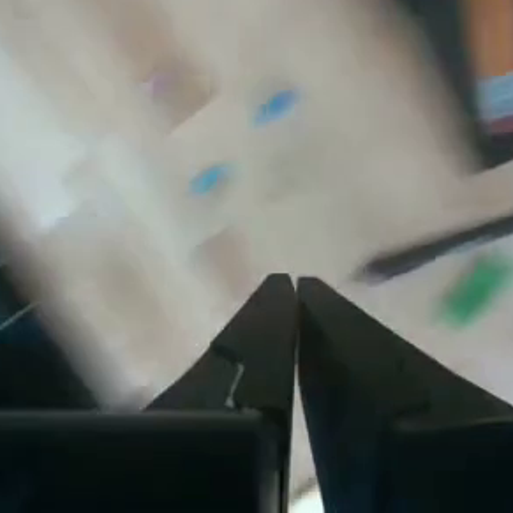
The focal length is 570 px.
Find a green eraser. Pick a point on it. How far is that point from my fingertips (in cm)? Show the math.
Where the fingertips would meet: pixel (293, 296), depth: about 10.9 cm
Green eraser: pixel (478, 286), depth: about 33.6 cm
Ahead = object depth - fingertip depth = 33.6 - 10.9 = 22.7 cm
Right of the fingertips: about 13.1 cm
Down from the fingertips: about 3.3 cm
Straight-line distance = sqrt(ahead^2 + right^2 + down^2) = sqrt(22.7^2 + 13.1^2 + 3.3^2) = 26.4 cm
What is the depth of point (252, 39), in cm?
34.0
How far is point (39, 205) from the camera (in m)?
0.44
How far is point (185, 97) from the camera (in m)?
0.37
